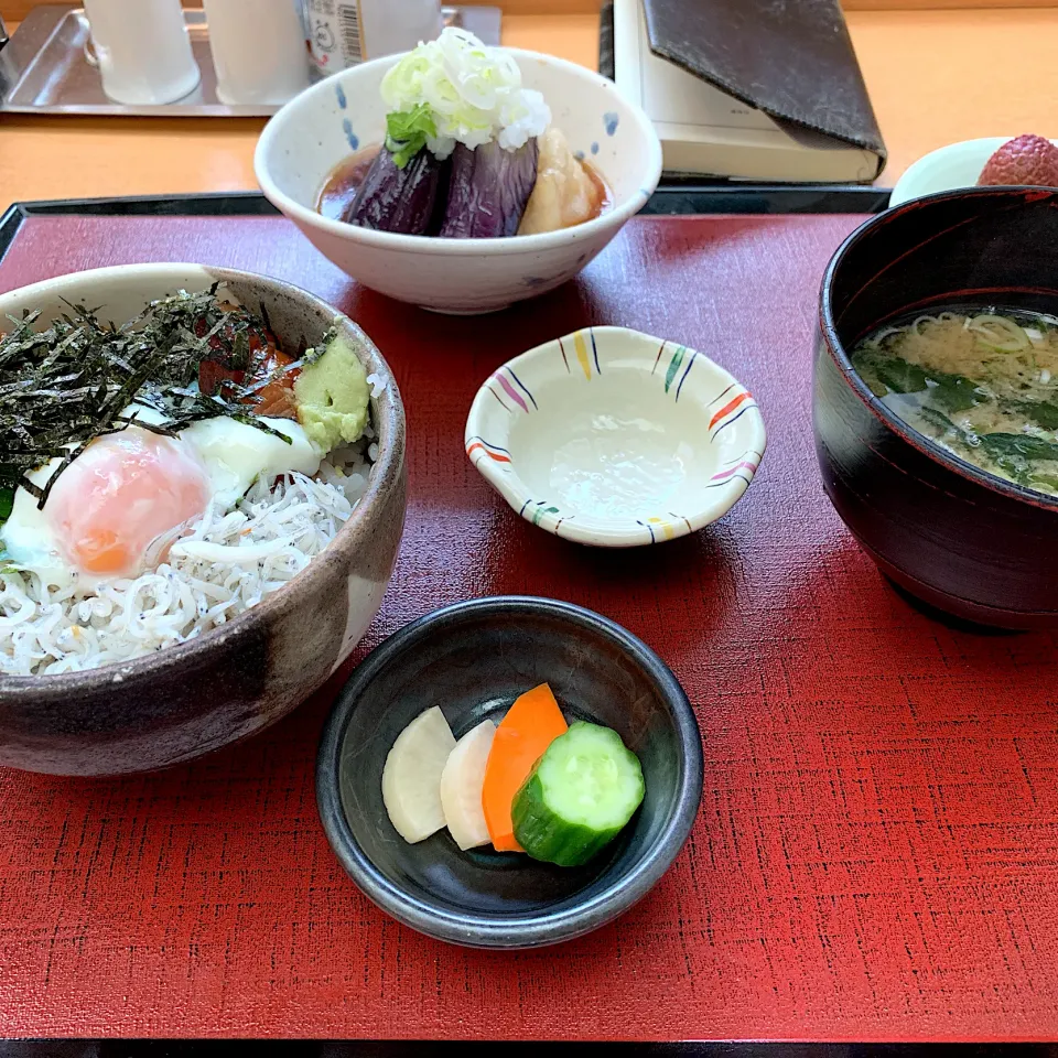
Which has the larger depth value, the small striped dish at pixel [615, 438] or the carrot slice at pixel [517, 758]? Probably the small striped dish.
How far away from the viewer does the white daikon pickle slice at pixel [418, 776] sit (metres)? 0.319 metres, roughly.
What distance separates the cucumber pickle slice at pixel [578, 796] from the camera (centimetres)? Its depth is about 30.2 centimetres.
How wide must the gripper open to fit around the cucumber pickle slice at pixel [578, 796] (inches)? roughly 1.0 inches
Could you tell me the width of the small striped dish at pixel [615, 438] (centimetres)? 9.0 centimetres or so.
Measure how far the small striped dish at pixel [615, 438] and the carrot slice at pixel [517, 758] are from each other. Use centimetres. Looks like 12.3 centimetres.
